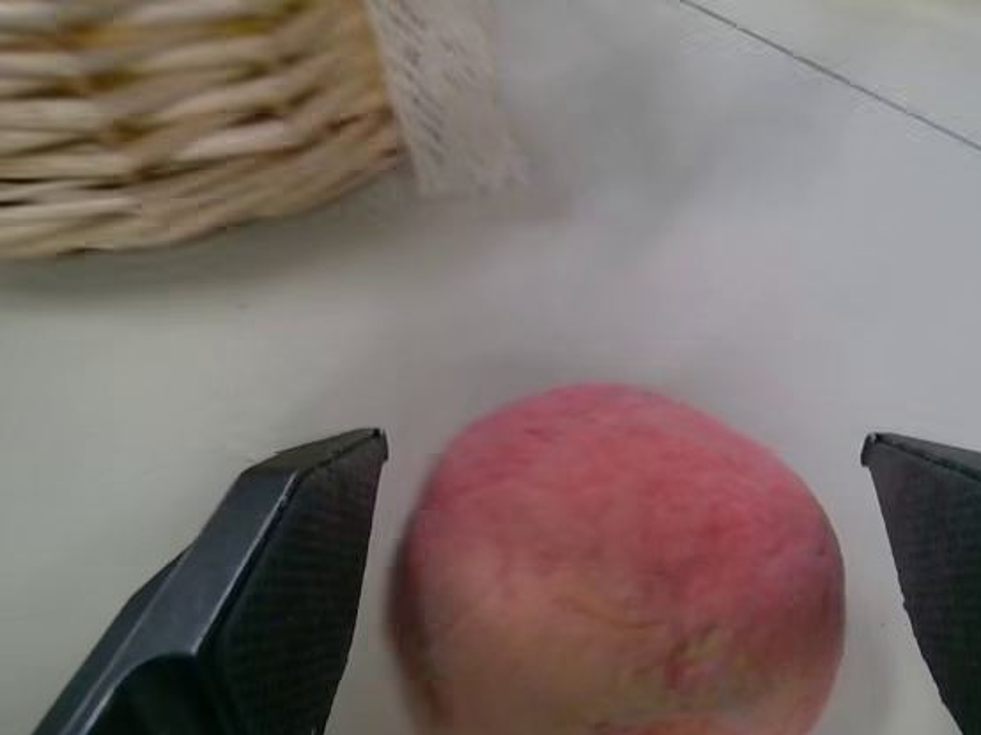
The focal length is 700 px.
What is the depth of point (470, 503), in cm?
8.5
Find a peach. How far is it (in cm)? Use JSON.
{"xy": [615, 594], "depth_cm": 7.5}
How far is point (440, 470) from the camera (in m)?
0.087
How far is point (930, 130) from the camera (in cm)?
21.7
